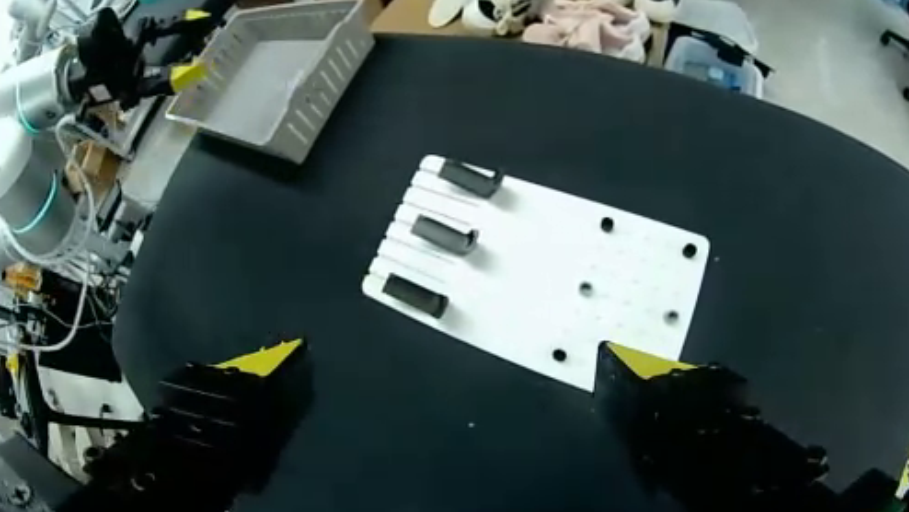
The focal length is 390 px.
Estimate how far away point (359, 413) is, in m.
0.332
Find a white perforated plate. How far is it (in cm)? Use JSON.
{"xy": [523, 304], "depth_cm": 32.6}
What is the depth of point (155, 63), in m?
0.903
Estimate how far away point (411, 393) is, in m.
0.329
